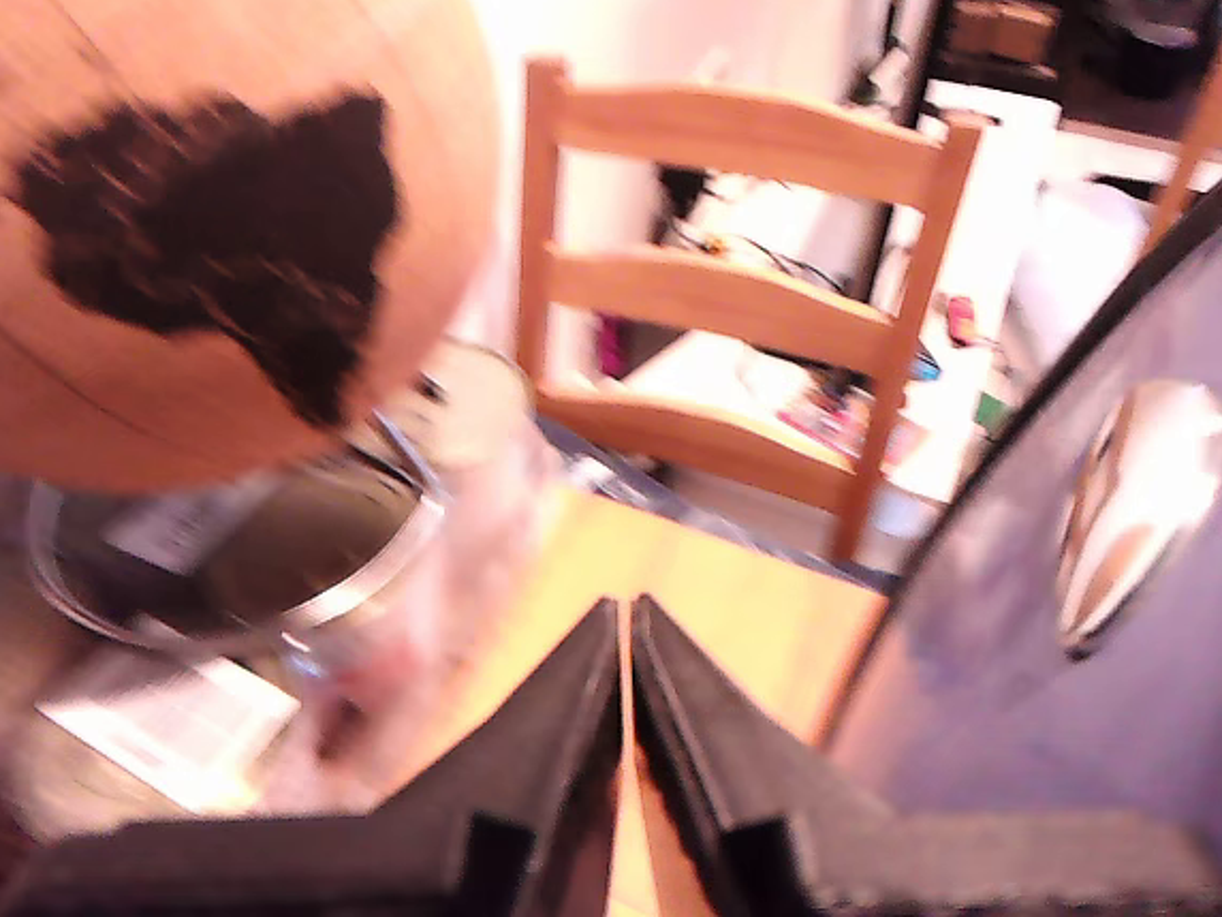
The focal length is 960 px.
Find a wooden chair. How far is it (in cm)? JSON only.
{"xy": [735, 298], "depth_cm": 74.0}
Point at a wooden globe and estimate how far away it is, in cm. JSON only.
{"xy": [193, 169], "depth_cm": 24.0}
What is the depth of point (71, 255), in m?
0.238
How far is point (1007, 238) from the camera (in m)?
1.441
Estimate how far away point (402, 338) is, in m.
0.305
